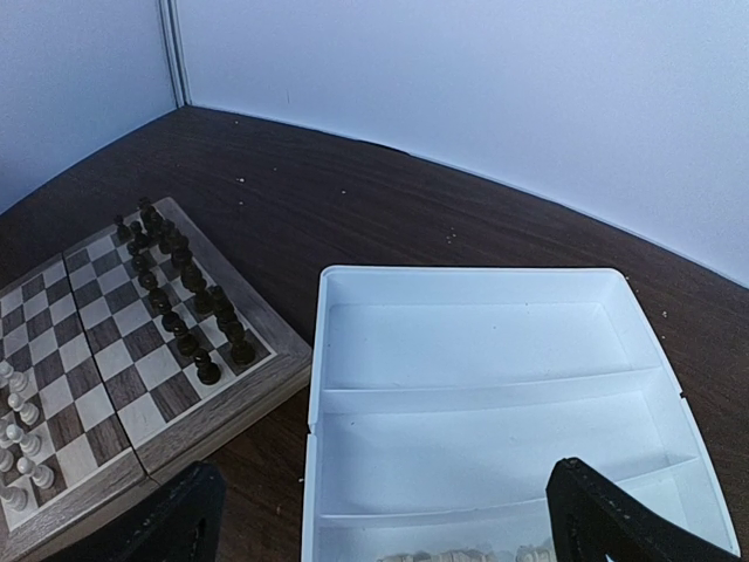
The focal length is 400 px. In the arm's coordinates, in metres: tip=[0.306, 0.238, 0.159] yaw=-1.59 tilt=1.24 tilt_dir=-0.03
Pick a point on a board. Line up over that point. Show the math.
Board: pixel (121, 401)
Where the gripper would land: (380, 558)
Offset right in the picture ≈ -0.182 m
Offset up in the picture ≈ 0.079 m
Picture right, in the arm's axes = (cos(yaw), sin(yaw)) = (cos(-1.59), sin(-1.59)) = (-0.019, -1.000)
Picture up, in the arm's axes = (-sin(yaw), cos(yaw)) = (1.000, -0.019)
Move = offset right × picture right + offset up × picture up = -0.182 × (-0.019, -1.000) + 0.079 × (1.000, -0.019) = (0.082, 0.180) m
Target = tip + move = (0.306, 0.238) + (0.082, 0.180) = (0.388, 0.418) m
Distance to move = √(0.082² + 0.180²) = 0.198 m
Lined up to begin with (within 0.02 m)? 0.198 ≥ 0.02, so no
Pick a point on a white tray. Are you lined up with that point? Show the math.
White tray: pixel (461, 379)
Where the gripper would land: (380, 558)
Offset right in the picture ≈ 0.061 m
Offset up in the picture ≈ 0.127 m
Picture right, in the arm's axes = (cos(yaw), sin(yaw)) = (cos(-1.59), sin(-1.59)) = (-0.019, -1.000)
Picture up, in the arm's axes = (-sin(yaw), cos(yaw)) = (1.000, -0.019)
Move = offset right × picture right + offset up × picture up = 0.061 × (-0.019, -1.000) + 0.127 × (1.000, -0.019) = (0.126, -0.063) m
Target = tip + move = (0.306, 0.238) + (0.126, -0.063) = (0.432, 0.175) m
Distance to move = √(0.126² + (-0.063)²) = 0.141 m
Lined up (within 0.02 m)? 0.141 ≥ 0.02, so no
